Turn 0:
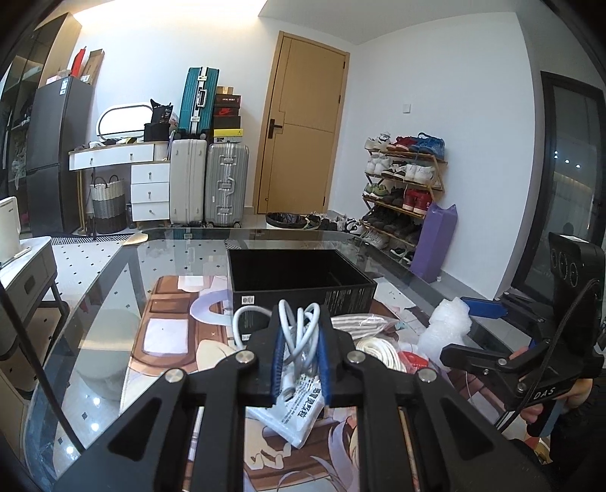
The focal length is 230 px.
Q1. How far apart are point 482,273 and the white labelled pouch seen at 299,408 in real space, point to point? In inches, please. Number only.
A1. 62.6

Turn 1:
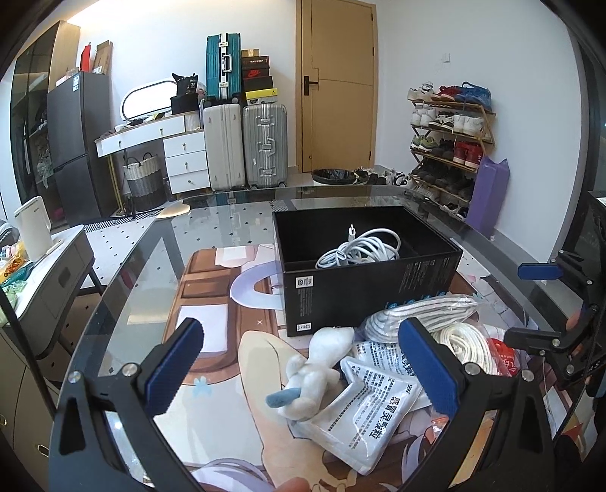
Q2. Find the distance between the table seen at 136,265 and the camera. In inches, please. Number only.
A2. 11.8

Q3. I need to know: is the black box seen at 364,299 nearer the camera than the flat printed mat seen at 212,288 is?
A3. yes

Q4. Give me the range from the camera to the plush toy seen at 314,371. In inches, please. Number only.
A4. 5.4

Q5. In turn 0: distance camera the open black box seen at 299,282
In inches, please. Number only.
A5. 14.8

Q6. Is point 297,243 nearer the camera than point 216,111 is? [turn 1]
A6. yes

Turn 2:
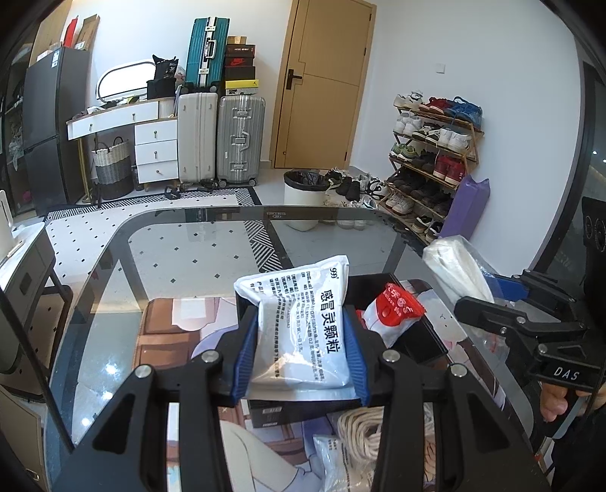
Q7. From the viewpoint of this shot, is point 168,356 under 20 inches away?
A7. yes

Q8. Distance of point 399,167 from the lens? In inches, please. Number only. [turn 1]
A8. 84.5

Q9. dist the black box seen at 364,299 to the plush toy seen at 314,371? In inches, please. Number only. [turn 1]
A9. 3.1

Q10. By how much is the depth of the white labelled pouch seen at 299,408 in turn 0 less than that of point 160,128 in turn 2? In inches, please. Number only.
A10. 43.5

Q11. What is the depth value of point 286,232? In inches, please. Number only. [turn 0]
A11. 27.3

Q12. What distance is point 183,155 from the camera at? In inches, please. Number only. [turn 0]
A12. 60.2

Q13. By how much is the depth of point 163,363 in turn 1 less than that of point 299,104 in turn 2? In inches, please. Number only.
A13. 74.2

